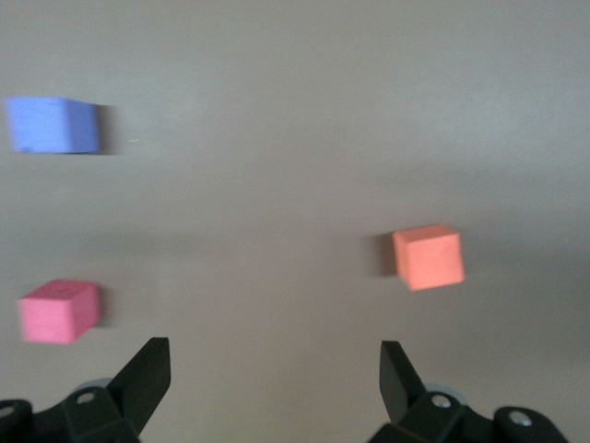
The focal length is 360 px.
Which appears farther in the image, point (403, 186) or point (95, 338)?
point (95, 338)

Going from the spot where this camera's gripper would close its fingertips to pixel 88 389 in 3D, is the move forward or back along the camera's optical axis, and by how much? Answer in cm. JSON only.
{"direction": "back", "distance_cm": 5.7}

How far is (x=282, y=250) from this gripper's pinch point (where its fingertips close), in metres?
0.32

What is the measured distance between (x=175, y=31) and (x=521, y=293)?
1.831 ft

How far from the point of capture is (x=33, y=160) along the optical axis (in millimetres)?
453

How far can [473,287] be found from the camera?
0.49 metres

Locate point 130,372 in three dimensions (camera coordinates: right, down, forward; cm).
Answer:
(-5.7, 5.0, 12.0)

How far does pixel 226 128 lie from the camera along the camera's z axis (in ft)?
1.45

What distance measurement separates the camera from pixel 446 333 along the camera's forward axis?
503 millimetres

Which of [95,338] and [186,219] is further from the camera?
[95,338]

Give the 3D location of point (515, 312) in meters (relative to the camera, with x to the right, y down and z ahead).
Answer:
(0.304, 0.121, 0.494)

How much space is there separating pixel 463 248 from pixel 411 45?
10.37 inches

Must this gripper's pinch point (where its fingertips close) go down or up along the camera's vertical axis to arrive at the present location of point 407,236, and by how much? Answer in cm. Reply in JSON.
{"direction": "up", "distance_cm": 4.8}

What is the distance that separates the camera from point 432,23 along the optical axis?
16.15 inches

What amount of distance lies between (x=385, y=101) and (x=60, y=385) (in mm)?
613

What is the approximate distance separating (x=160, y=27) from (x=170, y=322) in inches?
14.97

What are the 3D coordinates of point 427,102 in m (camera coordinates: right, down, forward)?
(0.157, -0.148, 0.431)

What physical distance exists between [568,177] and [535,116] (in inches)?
3.60

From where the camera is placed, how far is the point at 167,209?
0.47m

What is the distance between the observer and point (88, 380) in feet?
1.74

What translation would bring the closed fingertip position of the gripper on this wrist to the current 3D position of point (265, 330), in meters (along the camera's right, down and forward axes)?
(-0.036, 0.087, 0.341)

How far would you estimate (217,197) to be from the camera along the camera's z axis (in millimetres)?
462

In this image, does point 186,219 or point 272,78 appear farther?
point 186,219

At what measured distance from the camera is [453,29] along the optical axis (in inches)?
16.19

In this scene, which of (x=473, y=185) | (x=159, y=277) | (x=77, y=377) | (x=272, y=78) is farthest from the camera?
(x=77, y=377)

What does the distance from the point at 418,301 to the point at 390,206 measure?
0.14m

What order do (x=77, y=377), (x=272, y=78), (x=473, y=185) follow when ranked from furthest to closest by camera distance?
1. (x=77, y=377)
2. (x=473, y=185)
3. (x=272, y=78)
